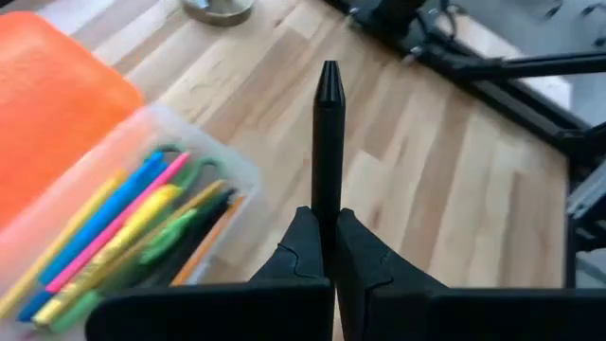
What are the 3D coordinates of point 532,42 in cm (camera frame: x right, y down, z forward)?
(170.4, -98.2, 227.0)

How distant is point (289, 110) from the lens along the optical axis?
0.379m

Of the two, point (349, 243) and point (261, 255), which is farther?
point (261, 255)

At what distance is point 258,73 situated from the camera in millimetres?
388

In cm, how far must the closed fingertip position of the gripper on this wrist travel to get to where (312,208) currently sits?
1.3

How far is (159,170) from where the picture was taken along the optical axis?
0.282 metres

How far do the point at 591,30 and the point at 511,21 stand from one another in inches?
36.27

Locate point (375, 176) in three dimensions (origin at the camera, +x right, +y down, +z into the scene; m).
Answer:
(0.086, 0.004, 0.377)

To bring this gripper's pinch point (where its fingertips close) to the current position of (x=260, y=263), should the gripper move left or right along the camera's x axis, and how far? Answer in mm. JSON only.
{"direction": "left", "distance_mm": 53}

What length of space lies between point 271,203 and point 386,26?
1.068 ft

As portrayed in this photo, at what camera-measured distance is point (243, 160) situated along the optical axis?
1.092 feet

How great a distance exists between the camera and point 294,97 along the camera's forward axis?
0.389 m

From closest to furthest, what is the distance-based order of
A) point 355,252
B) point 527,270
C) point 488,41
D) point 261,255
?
point 355,252, point 261,255, point 527,270, point 488,41

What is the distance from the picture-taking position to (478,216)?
15.73 inches

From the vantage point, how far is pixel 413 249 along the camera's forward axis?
352 mm

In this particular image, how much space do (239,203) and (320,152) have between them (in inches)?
8.56

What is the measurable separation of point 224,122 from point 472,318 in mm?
338

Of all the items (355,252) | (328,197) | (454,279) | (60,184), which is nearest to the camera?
(355,252)

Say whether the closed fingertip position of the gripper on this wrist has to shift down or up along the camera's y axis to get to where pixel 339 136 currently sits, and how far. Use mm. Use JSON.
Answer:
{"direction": "up", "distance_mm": 30}

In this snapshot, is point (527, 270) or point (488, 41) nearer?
point (527, 270)

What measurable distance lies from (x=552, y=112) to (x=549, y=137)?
0.164ft

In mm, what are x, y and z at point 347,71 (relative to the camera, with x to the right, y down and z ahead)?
(61, -144, 435)

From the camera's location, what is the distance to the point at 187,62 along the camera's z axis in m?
0.364

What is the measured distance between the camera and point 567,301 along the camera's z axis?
3.5 centimetres

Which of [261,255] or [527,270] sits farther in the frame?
[527,270]

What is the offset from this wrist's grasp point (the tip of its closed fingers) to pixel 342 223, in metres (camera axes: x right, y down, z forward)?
(0.001, -0.004, -0.015)

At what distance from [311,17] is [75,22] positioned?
11.74 inches
